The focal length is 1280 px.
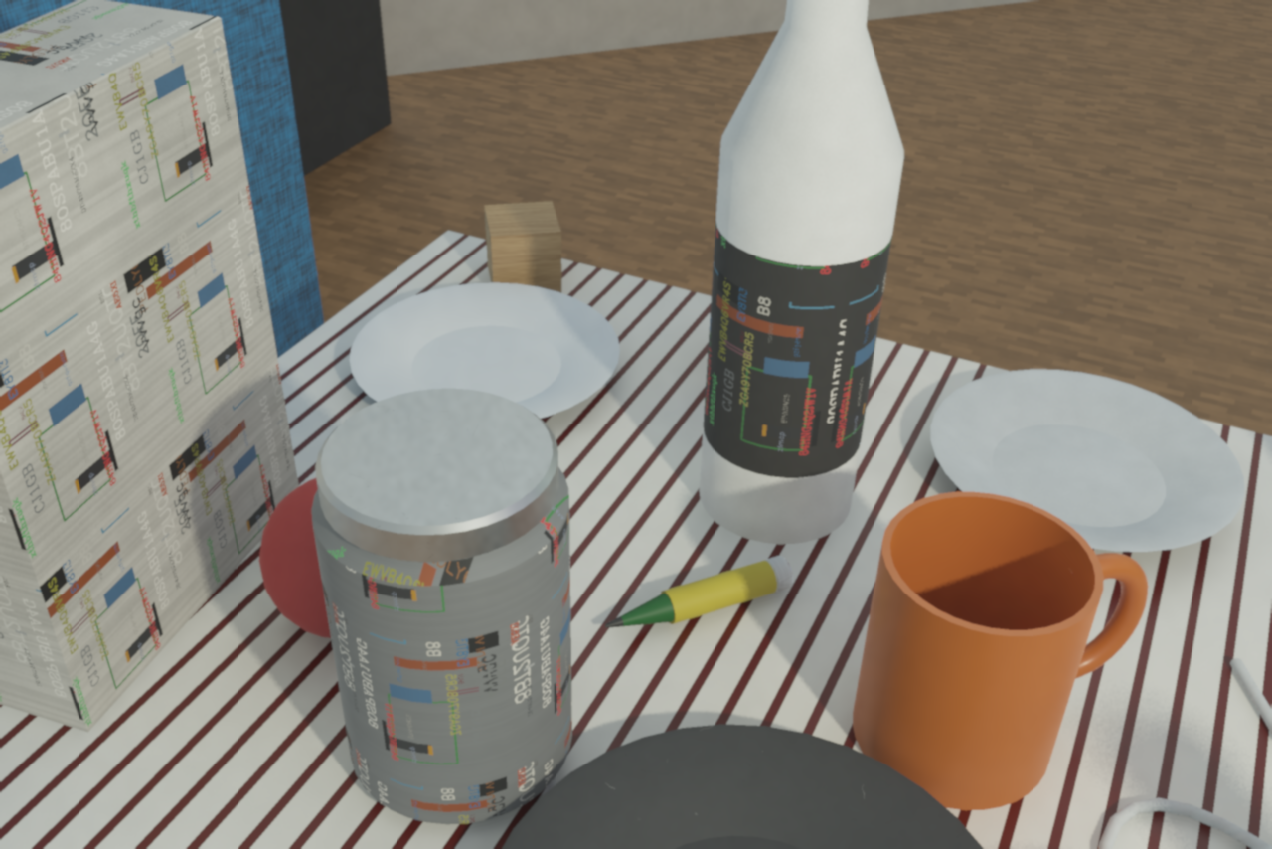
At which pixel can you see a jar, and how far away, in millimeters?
[448,600], 408 millimeters

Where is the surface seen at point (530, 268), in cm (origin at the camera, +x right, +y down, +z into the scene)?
(-6.5, -9.6, 79.1)

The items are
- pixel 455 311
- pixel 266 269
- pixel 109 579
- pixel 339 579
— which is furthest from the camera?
pixel 266 269

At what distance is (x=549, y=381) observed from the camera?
0.716m

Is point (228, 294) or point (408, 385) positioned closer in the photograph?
point (228, 294)

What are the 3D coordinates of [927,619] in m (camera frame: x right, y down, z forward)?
(0.102, 0.068, 0.447)

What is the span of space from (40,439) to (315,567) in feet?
0.379

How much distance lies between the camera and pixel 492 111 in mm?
2971

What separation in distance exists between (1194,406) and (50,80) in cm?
193.9

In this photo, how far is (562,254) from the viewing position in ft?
7.905

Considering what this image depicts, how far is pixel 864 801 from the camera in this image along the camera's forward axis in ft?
1.556

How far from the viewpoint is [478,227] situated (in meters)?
2.495

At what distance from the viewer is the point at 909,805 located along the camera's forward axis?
0.469 metres

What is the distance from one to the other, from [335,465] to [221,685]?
0.165 m

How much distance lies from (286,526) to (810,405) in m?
0.229

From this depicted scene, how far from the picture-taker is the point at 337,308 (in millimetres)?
2232

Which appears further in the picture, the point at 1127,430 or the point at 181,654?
the point at 1127,430

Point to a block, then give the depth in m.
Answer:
(524, 245), 0.781 m

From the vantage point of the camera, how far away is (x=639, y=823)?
1.542ft
